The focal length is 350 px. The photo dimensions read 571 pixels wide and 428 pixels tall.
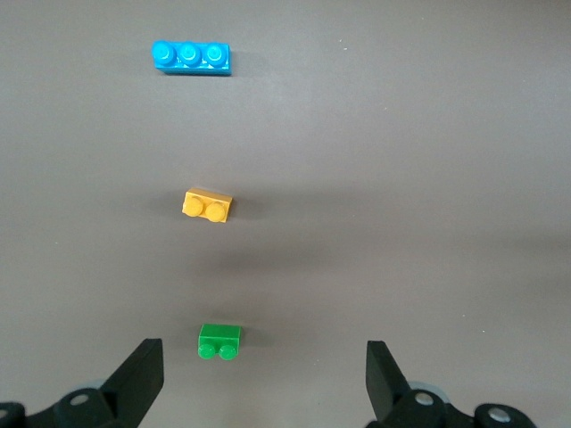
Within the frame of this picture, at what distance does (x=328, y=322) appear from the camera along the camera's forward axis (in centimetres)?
58.8

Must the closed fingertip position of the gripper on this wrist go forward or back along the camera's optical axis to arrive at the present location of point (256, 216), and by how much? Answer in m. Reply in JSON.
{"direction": "forward", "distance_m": 0.370}

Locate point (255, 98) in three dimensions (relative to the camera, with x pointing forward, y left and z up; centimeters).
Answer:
(49.2, 4.7, 17.0)

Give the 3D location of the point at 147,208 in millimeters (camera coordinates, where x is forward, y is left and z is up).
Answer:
(519, 212, 15)

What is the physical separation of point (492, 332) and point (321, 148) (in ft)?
1.489

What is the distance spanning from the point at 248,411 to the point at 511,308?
505mm

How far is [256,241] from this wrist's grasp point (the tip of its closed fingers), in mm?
382

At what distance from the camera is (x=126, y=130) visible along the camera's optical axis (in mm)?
491

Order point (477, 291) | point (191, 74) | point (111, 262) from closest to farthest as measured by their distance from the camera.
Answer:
point (191, 74) → point (111, 262) → point (477, 291)

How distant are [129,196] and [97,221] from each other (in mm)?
64

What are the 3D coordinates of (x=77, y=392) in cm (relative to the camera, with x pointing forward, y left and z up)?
(10.8, 6.7, -5.5)

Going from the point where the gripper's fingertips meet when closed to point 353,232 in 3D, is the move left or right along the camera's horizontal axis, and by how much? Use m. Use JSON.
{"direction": "right", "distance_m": 0.114}

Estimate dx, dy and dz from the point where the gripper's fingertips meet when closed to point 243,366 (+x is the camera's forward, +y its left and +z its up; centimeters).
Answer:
(43.5, 6.8, -19.7)

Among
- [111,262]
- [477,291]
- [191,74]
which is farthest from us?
[477,291]

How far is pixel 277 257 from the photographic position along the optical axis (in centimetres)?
55.2

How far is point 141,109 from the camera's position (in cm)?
48.5

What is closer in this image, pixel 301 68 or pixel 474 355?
pixel 301 68

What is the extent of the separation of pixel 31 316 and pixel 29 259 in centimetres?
10.0

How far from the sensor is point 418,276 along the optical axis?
578 mm

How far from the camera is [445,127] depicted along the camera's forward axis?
52.0 cm

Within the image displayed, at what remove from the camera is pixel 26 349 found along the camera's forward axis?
0.562 m

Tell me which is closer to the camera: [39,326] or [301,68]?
[301,68]

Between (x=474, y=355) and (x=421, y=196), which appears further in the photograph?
(x=474, y=355)

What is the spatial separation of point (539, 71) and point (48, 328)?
860 mm

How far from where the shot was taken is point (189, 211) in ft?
1.549

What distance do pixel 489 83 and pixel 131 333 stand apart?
0.683 m

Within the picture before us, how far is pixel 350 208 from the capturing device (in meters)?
0.541
